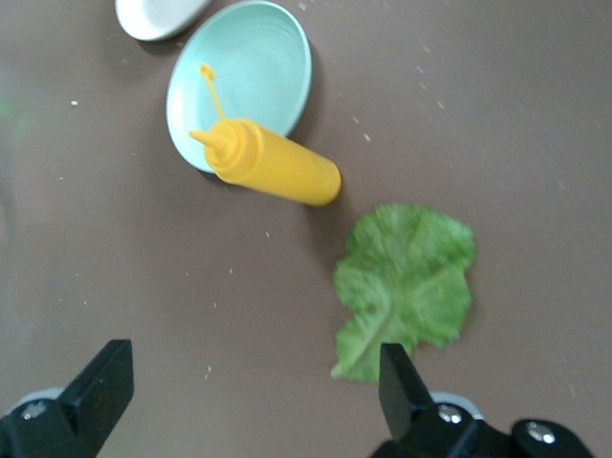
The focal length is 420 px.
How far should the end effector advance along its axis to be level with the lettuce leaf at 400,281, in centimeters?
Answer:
19.0 cm
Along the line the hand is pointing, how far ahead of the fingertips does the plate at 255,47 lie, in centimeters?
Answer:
34.7 cm
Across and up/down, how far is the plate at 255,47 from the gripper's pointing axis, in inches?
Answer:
0.9 in left, then 7.7 in up
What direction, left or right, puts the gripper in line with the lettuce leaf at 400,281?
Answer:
right
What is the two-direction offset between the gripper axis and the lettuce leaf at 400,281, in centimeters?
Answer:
10.7 cm right, then 3.2 cm down
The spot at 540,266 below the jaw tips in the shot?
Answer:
no
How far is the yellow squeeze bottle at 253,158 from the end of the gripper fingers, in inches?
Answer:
6.1 in
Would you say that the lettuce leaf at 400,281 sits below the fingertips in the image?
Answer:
no
